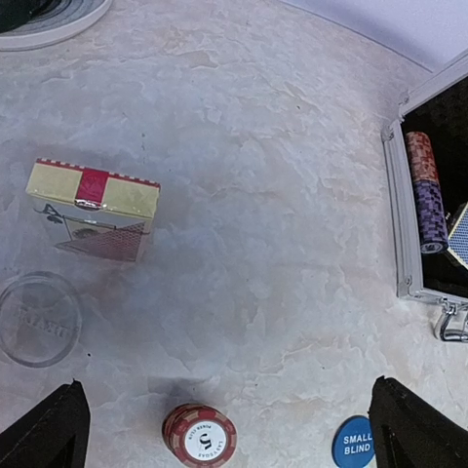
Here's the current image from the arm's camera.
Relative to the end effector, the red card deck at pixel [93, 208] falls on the left.
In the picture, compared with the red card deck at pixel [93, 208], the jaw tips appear lower.
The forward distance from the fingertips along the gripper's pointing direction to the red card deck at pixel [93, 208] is 8 centimeters.
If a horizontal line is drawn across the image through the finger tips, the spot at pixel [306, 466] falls below it.
